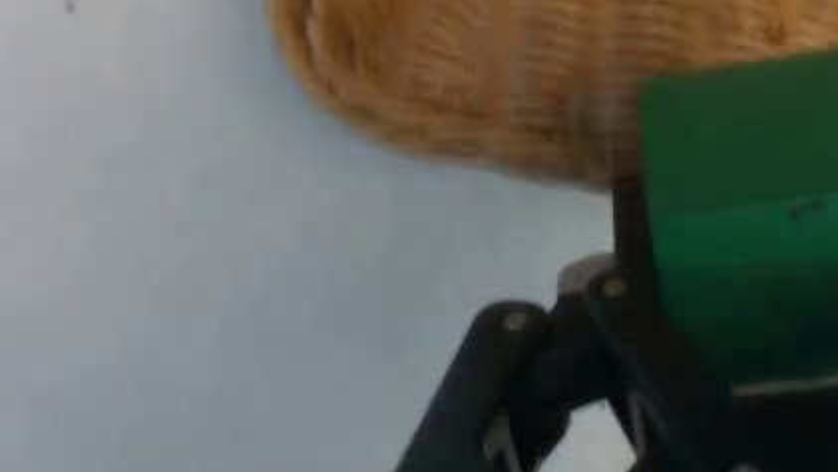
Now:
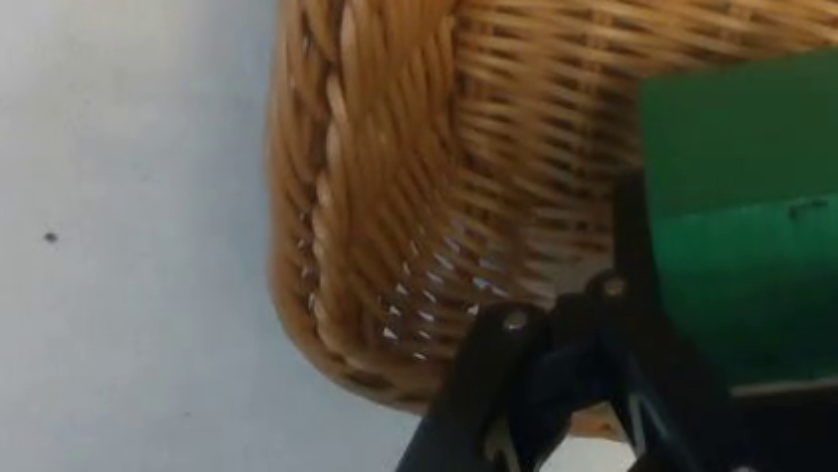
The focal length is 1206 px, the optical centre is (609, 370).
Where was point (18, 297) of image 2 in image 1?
[34, 73]
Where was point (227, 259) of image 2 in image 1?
[229, 36]
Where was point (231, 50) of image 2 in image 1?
out of view
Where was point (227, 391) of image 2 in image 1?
[230, 177]
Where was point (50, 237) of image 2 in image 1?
[64, 10]
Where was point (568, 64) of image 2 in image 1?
out of view
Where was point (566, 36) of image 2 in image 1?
out of view
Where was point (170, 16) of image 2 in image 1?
out of view
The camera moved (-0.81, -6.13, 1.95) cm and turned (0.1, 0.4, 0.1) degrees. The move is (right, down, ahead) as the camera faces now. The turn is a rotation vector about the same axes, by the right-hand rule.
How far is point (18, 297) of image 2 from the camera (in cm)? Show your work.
Same point in image 1: (34, 73)
Lens distortion: small
Corrected for the turn = (34, 73) rotated by (-0.1, -0.4, -0.1) degrees = (23, 75)
Shift in y = 75 - 297 = -222 px
Pixels from centre = 75 - 370 = -295 px
Depth = (focal length * move down - pixels from centre * move ahead) / shift = (1206 * (-6.13) - (-295) * 1.95) / (-222) = (-7392.78 - (-575.25)) / (-222) = -6817.53 / (-222) = 30.7 cm
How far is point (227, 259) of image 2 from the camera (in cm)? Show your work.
Same point in image 1: (229, 36)
Lens distortion: small
Corrected for the turn = (229, 36) rotated by (-0.1, -0.4, -0.1) degrees = (219, 38)
Shift in y = 38 - 259 = -221 px
Pixels from centre = 38 - 370 = -332 px
Depth = (focal length * move down - pixels from centre * move ahead) / shift = (1206 * (-6.13) - (-332) * 1.95) / (-221) = (-7392.78 - (-647.4)) / (-221) = -6745.38 / (-221) = 30.5 cm
